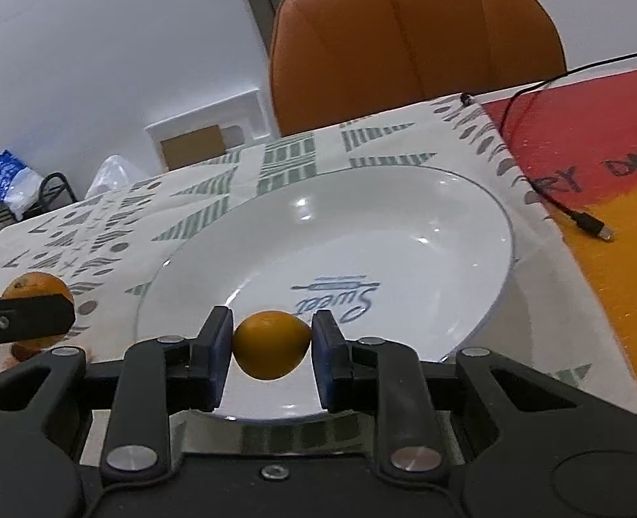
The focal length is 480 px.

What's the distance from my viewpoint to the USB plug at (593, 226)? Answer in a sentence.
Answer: The distance between the lens and the USB plug at (593, 226) is 10.2 in.
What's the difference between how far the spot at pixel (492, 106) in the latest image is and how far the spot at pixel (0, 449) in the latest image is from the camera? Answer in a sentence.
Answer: Along the optical axis, the spot at pixel (492, 106) in the latest image lies beyond the spot at pixel (0, 449) in the latest image by 15.6 in.
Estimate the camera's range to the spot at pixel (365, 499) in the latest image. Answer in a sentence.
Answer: From where the picture was taken, the spot at pixel (365, 499) in the latest image is about 2.1 in away.
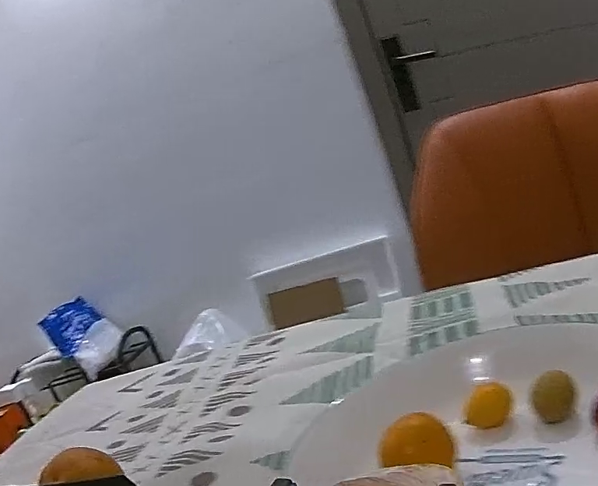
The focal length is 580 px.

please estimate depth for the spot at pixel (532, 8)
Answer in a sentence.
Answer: From the lens, the spot at pixel (532, 8) is about 58.6 in away.
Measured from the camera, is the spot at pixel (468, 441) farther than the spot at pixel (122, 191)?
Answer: nope
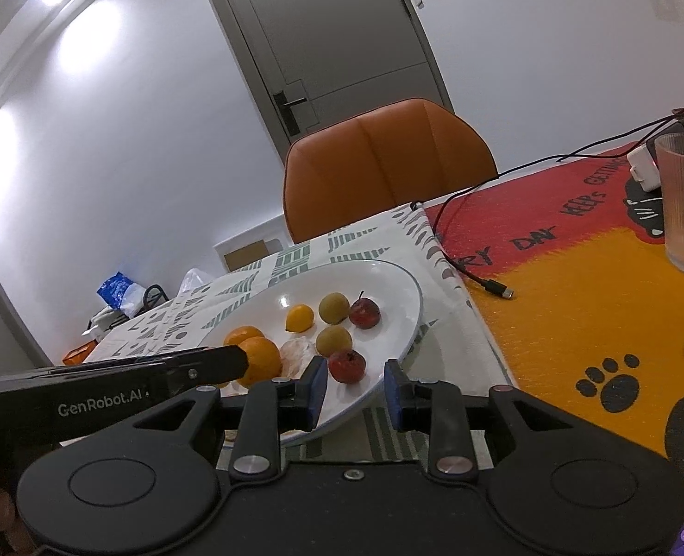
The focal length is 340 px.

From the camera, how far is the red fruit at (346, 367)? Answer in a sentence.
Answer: The depth at the red fruit at (346, 367) is 8.7 in.
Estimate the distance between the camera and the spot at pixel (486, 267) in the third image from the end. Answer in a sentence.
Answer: The photo places the spot at pixel (486, 267) in the third image from the end at a depth of 8.7 in.
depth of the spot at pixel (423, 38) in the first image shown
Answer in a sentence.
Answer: The depth of the spot at pixel (423, 38) in the first image shown is 28.1 in.
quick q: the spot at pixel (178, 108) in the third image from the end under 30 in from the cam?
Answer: nope
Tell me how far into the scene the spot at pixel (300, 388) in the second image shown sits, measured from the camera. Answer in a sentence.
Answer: Measured from the camera, the spot at pixel (300, 388) in the second image shown is 17.3 in away.
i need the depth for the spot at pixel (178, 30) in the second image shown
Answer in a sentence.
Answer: Along the camera's viewing axis, the spot at pixel (178, 30) in the second image shown is 70.0 in out.
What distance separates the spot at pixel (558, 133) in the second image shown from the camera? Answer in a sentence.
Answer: Measured from the camera, the spot at pixel (558, 133) in the second image shown is 29.4 in away.
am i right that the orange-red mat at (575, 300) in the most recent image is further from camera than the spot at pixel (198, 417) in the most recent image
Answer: yep
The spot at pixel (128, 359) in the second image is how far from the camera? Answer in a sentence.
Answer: The distance between the lens and the spot at pixel (128, 359) in the second image is 76.7 in.
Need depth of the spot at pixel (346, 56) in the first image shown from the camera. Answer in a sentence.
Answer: The spot at pixel (346, 56) in the first image shown is at a depth of 27.6 in.
